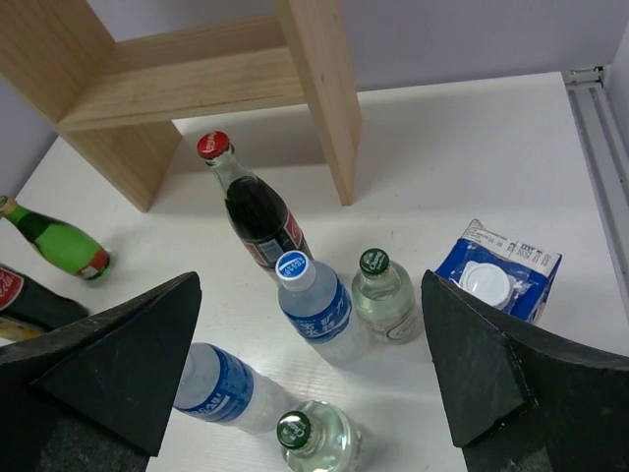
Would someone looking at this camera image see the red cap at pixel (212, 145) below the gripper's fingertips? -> no
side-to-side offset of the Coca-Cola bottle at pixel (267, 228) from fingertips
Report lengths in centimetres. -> left by 5.1 cm
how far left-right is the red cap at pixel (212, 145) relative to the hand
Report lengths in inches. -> left by 3.4 in
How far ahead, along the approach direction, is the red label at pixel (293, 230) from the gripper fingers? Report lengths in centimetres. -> 18.8 cm
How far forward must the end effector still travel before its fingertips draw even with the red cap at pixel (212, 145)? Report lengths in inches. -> 7.0 in
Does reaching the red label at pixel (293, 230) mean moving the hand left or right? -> left
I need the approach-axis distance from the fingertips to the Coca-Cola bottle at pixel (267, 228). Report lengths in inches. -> 6.8 in
